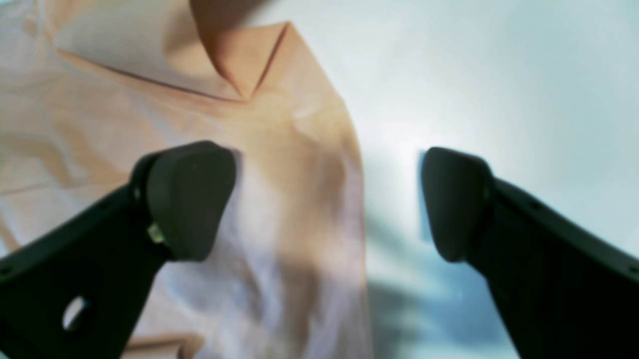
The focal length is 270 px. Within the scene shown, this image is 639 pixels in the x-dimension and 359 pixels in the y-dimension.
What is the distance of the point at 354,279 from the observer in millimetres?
158

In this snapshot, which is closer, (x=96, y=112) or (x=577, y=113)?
(x=577, y=113)

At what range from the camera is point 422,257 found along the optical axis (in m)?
0.152

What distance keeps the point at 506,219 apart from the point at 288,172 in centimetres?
11.9

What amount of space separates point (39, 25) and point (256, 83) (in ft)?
0.636

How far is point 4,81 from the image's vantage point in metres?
0.218

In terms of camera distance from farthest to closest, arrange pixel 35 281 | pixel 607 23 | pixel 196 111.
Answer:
1. pixel 196 111
2. pixel 607 23
3. pixel 35 281

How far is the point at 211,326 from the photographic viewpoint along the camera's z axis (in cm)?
17.4

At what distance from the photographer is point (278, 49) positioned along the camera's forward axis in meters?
0.163

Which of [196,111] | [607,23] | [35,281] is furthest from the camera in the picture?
[196,111]

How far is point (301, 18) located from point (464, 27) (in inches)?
3.48

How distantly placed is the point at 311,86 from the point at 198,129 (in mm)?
79

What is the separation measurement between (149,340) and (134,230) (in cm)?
16.4

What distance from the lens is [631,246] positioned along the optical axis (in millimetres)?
128

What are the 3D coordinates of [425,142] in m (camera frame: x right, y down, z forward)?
(0.057, -0.020, 0.147)

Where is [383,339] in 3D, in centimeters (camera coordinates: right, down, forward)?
(3.7, 9.2, 15.8)

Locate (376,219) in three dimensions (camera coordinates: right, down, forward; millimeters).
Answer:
(32, 23, 156)

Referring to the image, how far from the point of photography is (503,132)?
0.453ft

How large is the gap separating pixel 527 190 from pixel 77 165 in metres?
0.294

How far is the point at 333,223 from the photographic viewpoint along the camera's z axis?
0.523ft

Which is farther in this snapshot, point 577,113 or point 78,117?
point 78,117

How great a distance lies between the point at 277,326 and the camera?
165mm

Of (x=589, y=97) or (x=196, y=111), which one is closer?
(x=589, y=97)
